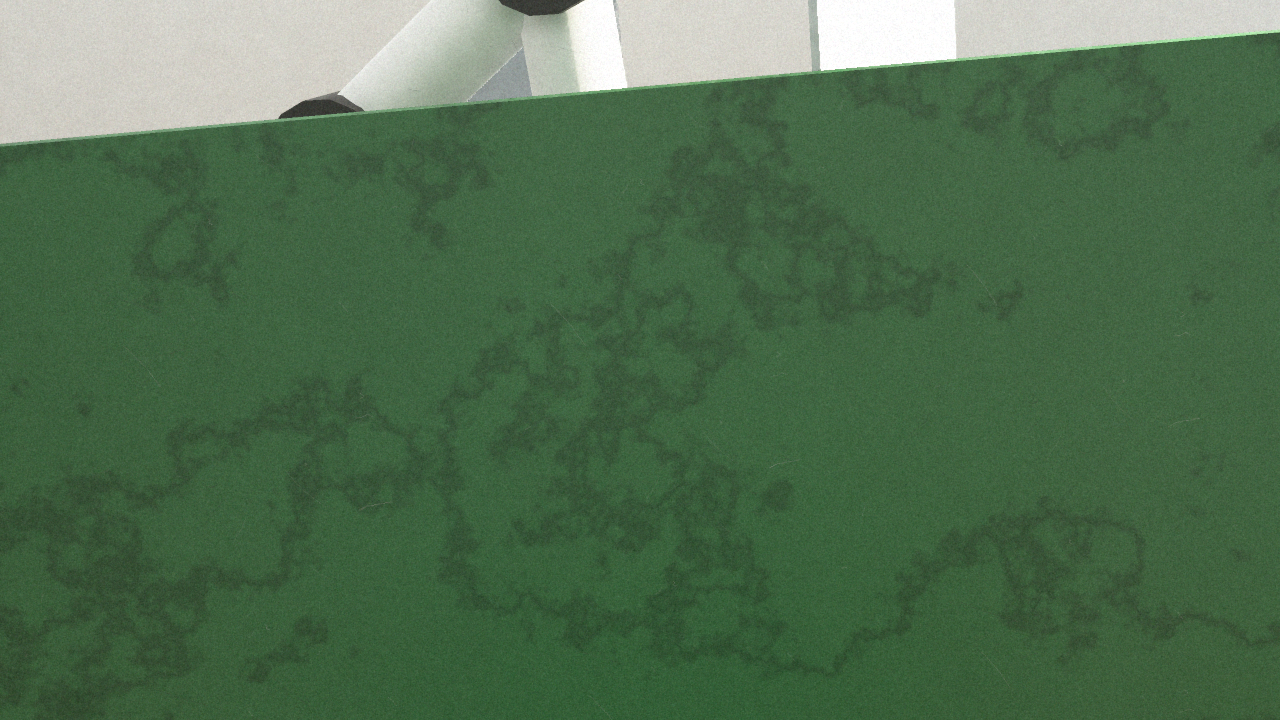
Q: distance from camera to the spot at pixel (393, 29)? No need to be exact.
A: Approximately 4.7 m.
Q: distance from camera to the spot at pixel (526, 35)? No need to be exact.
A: Approximately 1.3 m.
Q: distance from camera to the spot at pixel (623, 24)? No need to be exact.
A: Approximately 4.8 m.
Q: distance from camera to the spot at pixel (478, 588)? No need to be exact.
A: Approximately 1.0 m.
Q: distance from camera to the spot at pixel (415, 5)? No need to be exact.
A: Approximately 4.7 m.
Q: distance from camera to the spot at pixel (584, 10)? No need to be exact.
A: Approximately 1.3 m.
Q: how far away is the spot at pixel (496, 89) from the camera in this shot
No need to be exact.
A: Approximately 1.5 m.
